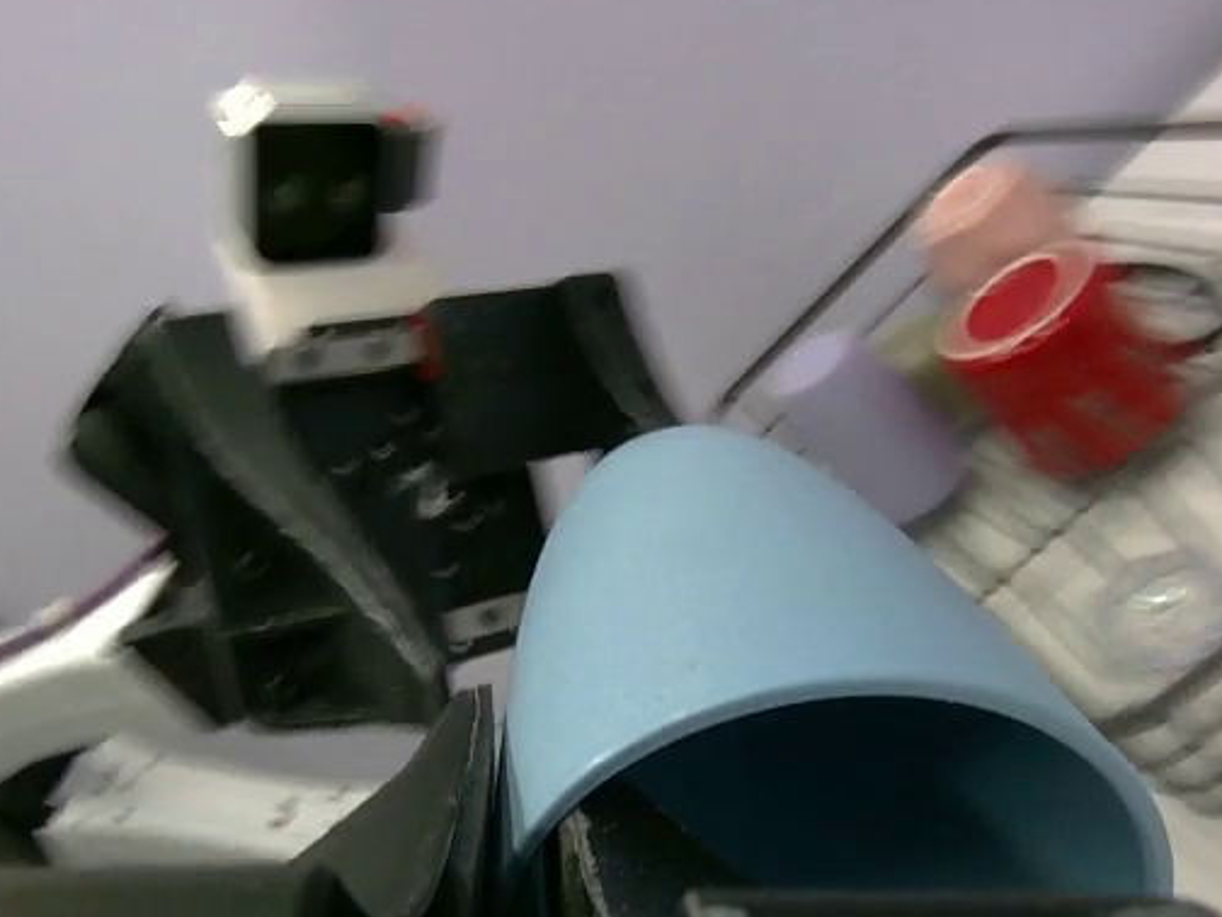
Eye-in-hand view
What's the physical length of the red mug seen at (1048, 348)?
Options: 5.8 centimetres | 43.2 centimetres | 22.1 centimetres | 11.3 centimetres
11.3 centimetres
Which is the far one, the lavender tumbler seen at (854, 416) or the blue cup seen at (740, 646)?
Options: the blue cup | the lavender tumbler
the lavender tumbler
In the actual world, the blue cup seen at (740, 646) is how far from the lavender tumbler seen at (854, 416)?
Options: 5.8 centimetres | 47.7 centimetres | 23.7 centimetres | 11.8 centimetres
47.7 centimetres
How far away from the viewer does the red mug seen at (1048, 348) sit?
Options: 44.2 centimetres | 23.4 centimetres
44.2 centimetres
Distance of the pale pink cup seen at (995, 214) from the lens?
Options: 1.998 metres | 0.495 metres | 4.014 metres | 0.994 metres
0.495 metres
